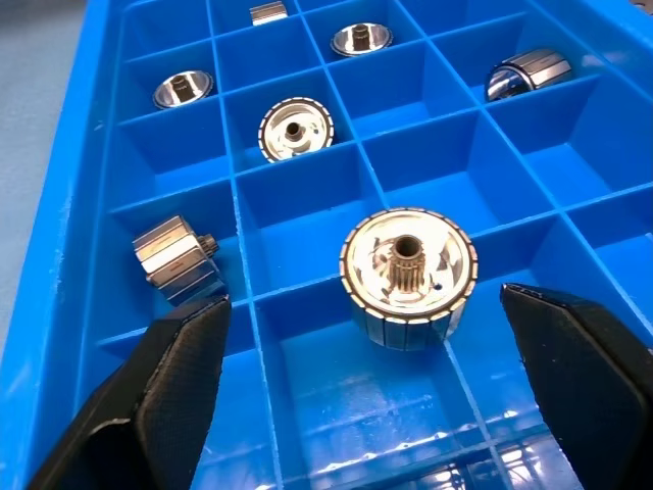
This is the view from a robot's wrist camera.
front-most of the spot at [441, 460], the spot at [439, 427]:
The spot at [441, 460].
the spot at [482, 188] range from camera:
17.8 cm.
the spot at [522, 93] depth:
17.9 cm.
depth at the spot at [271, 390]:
11.8 cm.
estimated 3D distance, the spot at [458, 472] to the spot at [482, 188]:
11.6 cm.
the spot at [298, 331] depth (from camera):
15.3 cm.
